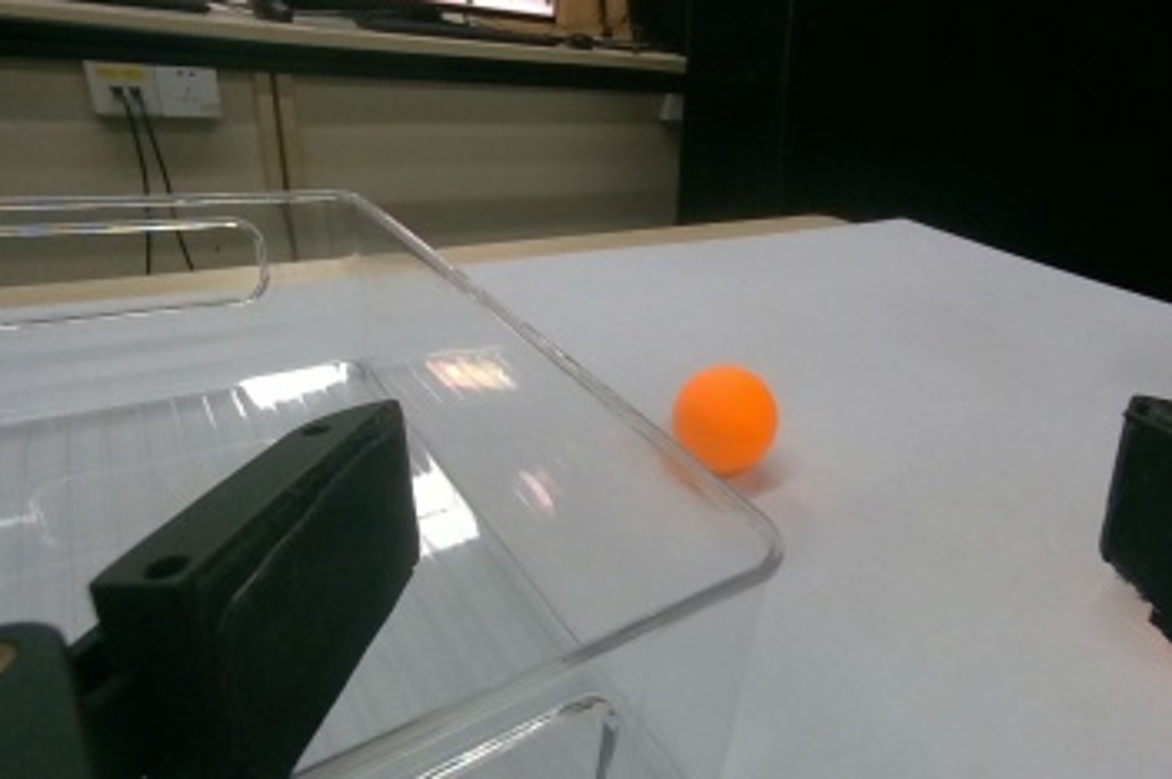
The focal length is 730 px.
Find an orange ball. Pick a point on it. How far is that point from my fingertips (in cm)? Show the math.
Where the fingertips would meet: at (748, 427), depth ≈ 11.4 cm
Orange ball: at (724, 414), depth ≈ 26.2 cm
Ahead = object depth - fingertip depth = 26.2 - 11.4 = 14.8 cm
Right of the fingertips ≈ 0.4 cm
Down from the fingertips ≈ 0.5 cm
Straight-line distance = √(ahead² + right² + down²) = √(14.8² + 0.4² + 0.5²) = 14.8 cm
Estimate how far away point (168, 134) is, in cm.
121.3
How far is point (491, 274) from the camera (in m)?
0.454
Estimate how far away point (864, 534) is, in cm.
25.5
